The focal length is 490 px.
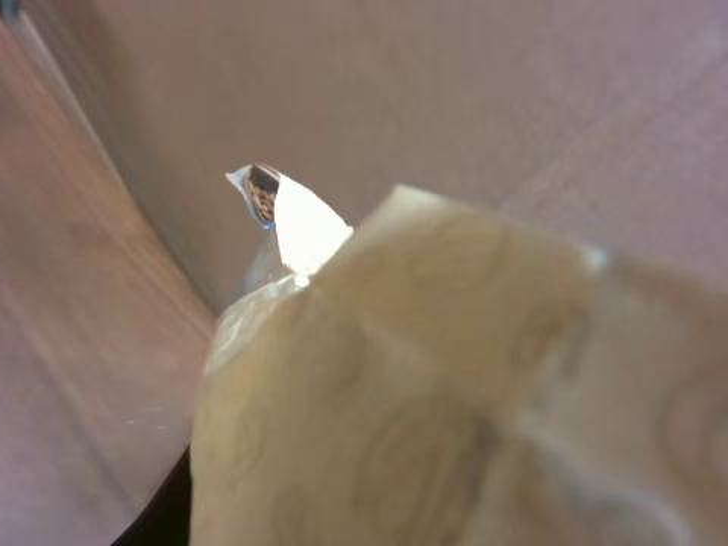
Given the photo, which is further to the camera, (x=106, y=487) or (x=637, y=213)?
(x=106, y=487)

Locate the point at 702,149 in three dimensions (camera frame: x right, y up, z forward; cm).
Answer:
(15.5, 5.7, 24.3)

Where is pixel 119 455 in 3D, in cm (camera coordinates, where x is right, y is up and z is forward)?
(-19.9, -14.9, 37.9)

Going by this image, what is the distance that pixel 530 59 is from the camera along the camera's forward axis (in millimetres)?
272

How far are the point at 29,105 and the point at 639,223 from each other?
601mm

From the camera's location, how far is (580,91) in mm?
263

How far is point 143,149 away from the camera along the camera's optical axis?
20.47 inches

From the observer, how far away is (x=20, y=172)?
46.6 cm

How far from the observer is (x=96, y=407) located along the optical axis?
1.273 ft

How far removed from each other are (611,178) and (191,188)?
37.6 cm

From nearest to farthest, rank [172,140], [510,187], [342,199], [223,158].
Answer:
1. [510,187]
2. [342,199]
3. [223,158]
4. [172,140]

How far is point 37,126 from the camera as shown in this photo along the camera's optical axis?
50.8cm

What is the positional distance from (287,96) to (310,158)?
0.051 m

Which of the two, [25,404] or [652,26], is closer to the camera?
[652,26]

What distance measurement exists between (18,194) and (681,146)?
0.532 m

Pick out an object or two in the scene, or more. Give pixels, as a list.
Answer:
- bag (437, 381)

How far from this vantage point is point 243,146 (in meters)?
0.423

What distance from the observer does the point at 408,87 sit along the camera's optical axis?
0.316 meters
